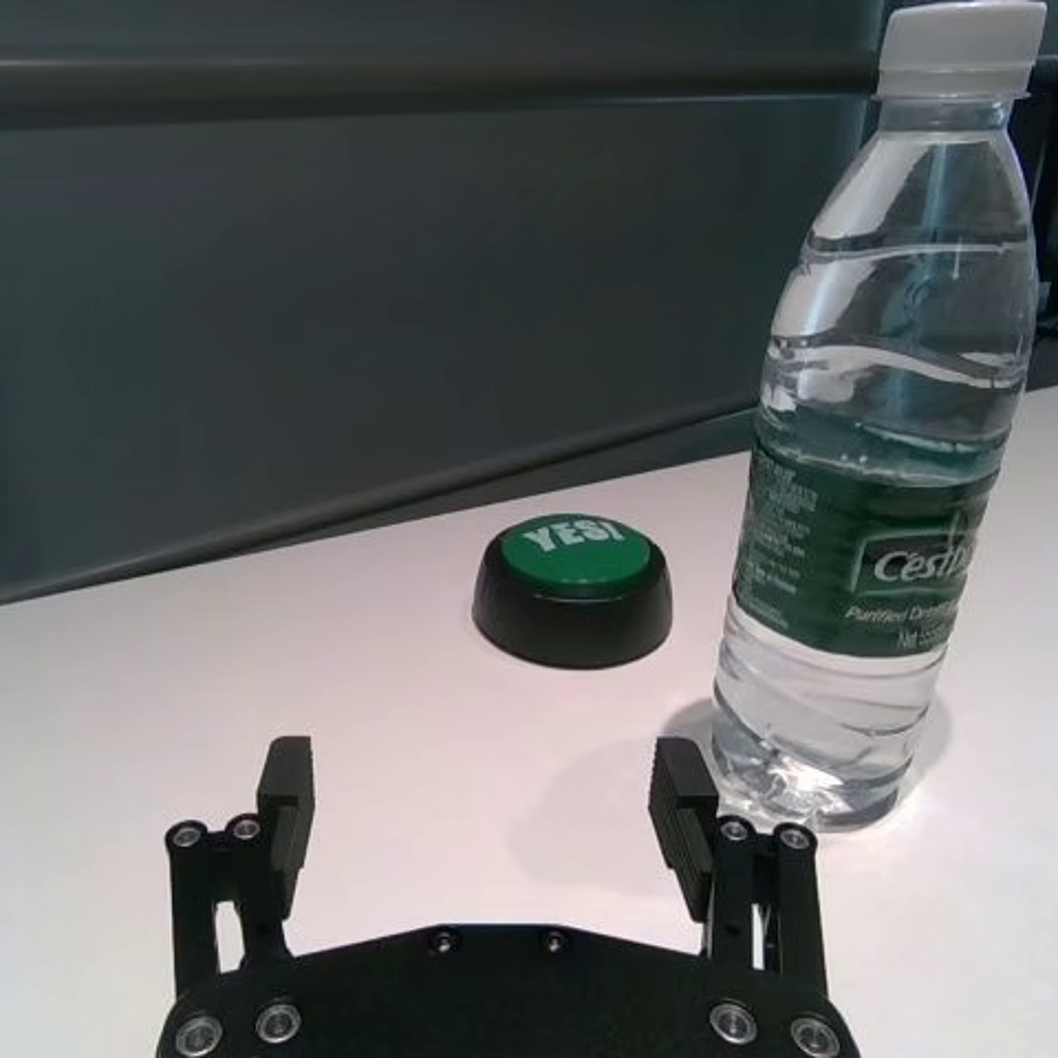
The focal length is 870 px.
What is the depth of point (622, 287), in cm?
92.0
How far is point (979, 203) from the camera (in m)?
0.19
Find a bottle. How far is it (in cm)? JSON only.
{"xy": [902, 318], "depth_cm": 19.9}
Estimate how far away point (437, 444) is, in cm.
86.2
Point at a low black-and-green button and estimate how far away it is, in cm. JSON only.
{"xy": [574, 585], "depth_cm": 33.7}
